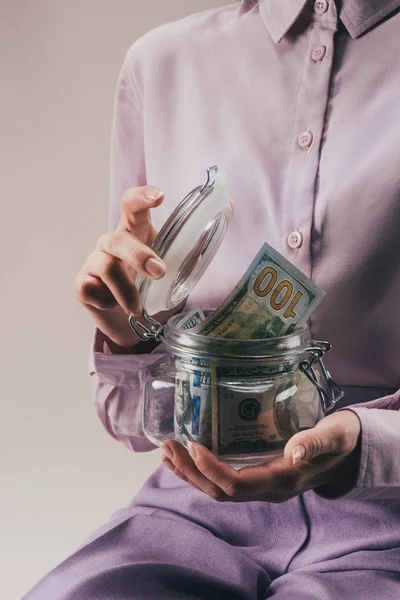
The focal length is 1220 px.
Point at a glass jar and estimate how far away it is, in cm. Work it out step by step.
Location: (222, 369)
Opposite edges: (171, 216), (261, 459)
Apparent span = sqrt((261 - 171)**2 + (459 - 216)**2) = 259 px
Real span ~ 18.1 cm
Distance from the camera = focal length * real span / apparent span = 1220 * 18.1 / 259 = 85.3 cm
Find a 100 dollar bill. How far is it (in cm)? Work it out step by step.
Location: (264, 301)
Opposite edges: (201, 334), (307, 277)
Apparent span = sqrt((307 - 201)**2 + (334 - 277)**2) = 120 px
Real span ~ 8.4 cm
Distance from the camera = focal length * real span / apparent span = 1220 * 8.4 / 120 = 85.4 cm
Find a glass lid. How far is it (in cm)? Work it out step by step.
Location: (188, 244)
Opposite edges: (150, 314), (222, 174)
Apparent span = sqrt((222 - 150)**2 + (314 - 174)**2) = 157 px
Real span ~ 11.1 cm
Distance from the camera = focal length * real span / apparent span = 1220 * 11.1 / 157 = 86.3 cm
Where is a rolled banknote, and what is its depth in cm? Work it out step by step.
Location: (192, 392)
Opposite edges: (191, 311), (193, 440)
Apparent span = sqrt((193 - 191)**2 + (440 - 311)**2) = 129 px
Real span ~ 9.0 cm
Distance from the camera = focal length * real span / apparent span = 1220 * 9.0 / 129 = 85.1 cm
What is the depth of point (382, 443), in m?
0.878
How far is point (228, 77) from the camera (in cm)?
102.9
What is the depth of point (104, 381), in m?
1.005
